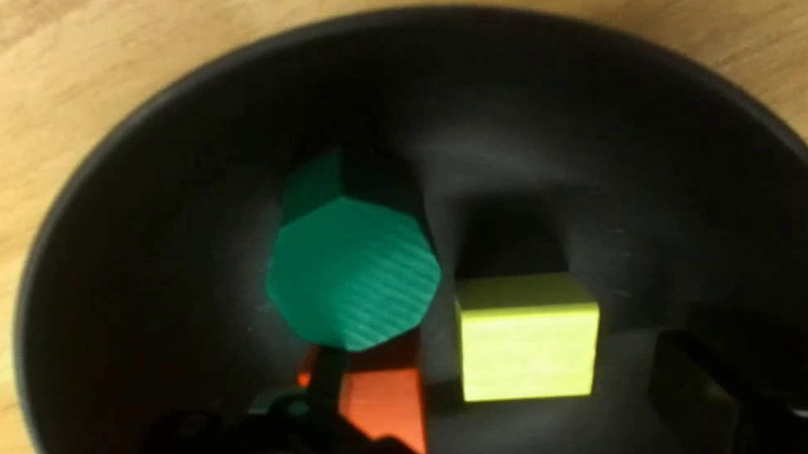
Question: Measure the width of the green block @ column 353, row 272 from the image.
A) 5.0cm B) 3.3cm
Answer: B

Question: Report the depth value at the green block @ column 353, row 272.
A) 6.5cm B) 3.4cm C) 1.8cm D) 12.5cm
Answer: D

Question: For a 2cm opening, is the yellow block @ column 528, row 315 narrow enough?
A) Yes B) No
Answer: B

